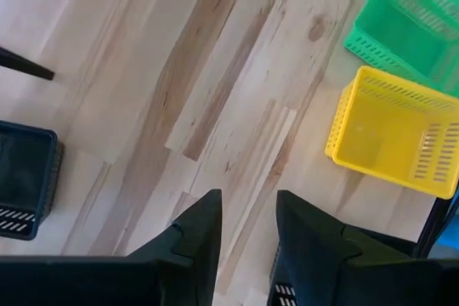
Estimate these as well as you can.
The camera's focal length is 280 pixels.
Query: Does the straight-line distance between the gripper's fingertips and the yellow basket at (x=403, y=126) exceed 30 inches?
Result: nope
Query: The yellow basket at (x=403, y=126) is the destination. Which way should the black basket at (x=8, y=153) be pushed: left or right?
Result: right
